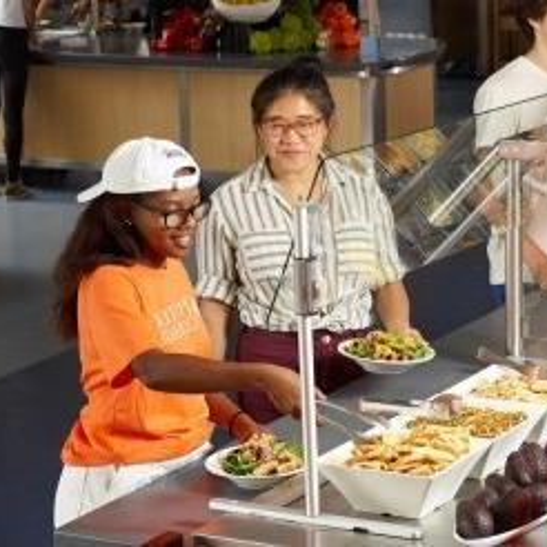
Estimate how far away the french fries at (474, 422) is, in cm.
368.4
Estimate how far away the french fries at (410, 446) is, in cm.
344.7
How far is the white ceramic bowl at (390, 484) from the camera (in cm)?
337.1
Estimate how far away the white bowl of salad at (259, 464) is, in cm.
361.7
